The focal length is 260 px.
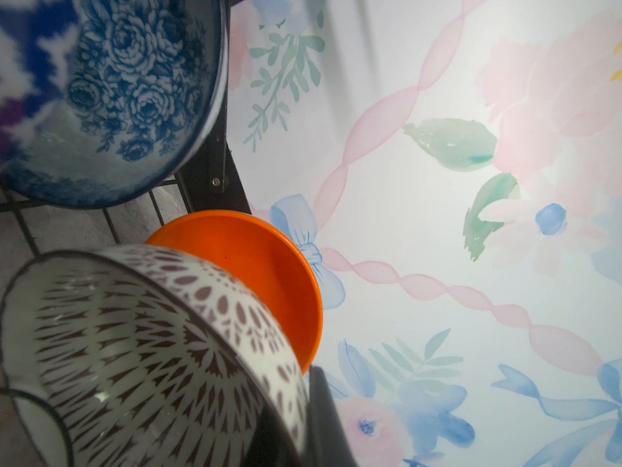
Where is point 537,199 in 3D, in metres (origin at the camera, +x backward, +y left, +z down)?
(-0.276, -0.228, -0.032)

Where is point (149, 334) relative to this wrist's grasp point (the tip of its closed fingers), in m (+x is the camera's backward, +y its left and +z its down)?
(-0.023, 0.069, -0.007)

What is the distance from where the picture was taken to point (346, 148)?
0.929 feet

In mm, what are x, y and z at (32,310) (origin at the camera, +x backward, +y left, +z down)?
(-84, 95, 25)

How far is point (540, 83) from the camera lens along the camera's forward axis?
0.251 metres

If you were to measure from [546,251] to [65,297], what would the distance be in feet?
1.277

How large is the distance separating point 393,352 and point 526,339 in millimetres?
149

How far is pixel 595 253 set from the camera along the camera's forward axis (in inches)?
11.15

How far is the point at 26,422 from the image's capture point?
89 millimetres

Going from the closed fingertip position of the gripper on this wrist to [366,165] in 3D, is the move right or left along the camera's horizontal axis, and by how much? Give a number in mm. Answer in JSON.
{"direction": "right", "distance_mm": 64}

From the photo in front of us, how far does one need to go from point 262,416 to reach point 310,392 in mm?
16

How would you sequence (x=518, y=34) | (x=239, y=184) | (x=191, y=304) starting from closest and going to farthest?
(x=191, y=304) → (x=239, y=184) → (x=518, y=34)

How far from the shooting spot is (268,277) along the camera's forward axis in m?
0.154

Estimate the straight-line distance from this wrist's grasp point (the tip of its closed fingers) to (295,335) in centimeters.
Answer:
6.0

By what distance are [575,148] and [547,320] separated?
0.173 meters

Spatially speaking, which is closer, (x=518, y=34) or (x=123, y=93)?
(x=123, y=93)

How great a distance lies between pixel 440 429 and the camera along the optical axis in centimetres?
36.0

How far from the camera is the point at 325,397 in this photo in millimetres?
77

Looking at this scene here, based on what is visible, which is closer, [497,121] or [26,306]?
[26,306]

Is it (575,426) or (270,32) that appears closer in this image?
(270,32)

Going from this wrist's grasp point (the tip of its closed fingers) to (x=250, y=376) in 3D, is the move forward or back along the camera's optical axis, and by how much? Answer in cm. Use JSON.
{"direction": "back", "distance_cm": 3.7}

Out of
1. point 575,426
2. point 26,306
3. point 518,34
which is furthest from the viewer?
point 575,426

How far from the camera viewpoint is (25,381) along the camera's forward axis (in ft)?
0.299

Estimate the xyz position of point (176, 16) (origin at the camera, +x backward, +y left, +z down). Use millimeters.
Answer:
(-118, 63, -94)

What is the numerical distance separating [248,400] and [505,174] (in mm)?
301

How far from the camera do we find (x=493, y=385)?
1.096 ft

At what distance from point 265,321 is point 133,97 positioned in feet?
0.432
